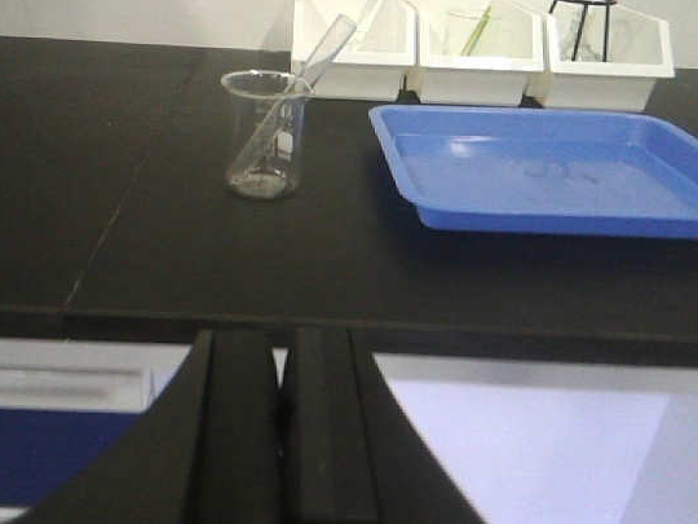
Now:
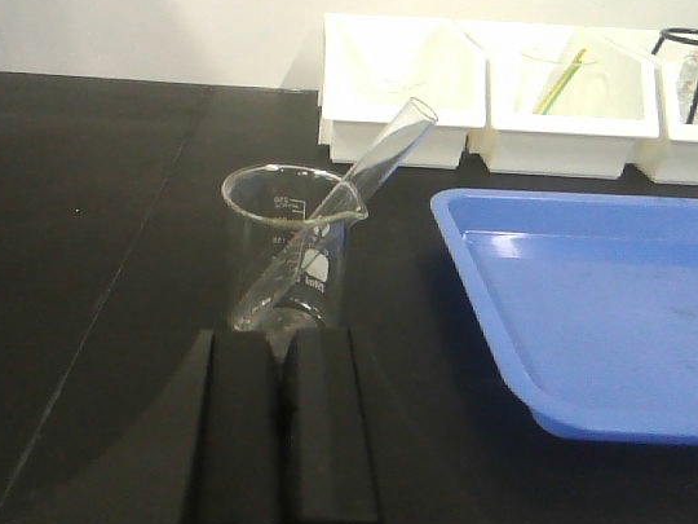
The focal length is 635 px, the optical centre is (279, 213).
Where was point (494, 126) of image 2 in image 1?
[421, 64]
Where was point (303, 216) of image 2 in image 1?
[275, 107]
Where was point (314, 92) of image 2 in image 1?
[287, 52]
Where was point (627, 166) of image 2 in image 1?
[526, 97]
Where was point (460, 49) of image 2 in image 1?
[399, 9]
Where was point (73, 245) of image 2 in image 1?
[110, 143]
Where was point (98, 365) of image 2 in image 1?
[141, 201]
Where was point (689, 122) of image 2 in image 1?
[571, 60]
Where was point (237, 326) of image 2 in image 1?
[231, 181]
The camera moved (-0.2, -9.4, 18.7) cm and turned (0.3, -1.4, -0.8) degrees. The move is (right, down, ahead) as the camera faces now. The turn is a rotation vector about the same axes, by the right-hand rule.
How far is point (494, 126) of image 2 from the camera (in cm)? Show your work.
In image 1: (421, 64)
Lens distortion: small
Without the rotation = (421, 64) rotated by (-0.3, 1.4, 0.8) degrees = (439, 69)
Parallax in y = 69 - 126 = -57 px
Pixels from centre = 69 - 213 = -144 px
Depth = (focal length × move down - pixels from centre × move ahead) / parallax = (635 × (-9.4) - (-144) × 18.7) / (-57) = (-5969 - (-2692.8)) / (-57) = -3276.2 / (-57) = 57.5 cm
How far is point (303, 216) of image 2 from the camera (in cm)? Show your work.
In image 1: (275, 107)
Lens distortion: small
Without the rotation = (275, 107) rotated by (-0.3, 1.4, 0.8) degrees = (292, 110)
Parallax in y = 110 - 216 = -106 px
Pixels from centre = 110 - 213 = -103 px
Depth = (focal length × move down - pixels from centre × move ahead) / parallax = (635 × (-9.4) - (-103) × 18.7) / (-106) = (-5969 - (-1926.1)) / (-106) = -4042.9 / (-106) = 38.1 cm
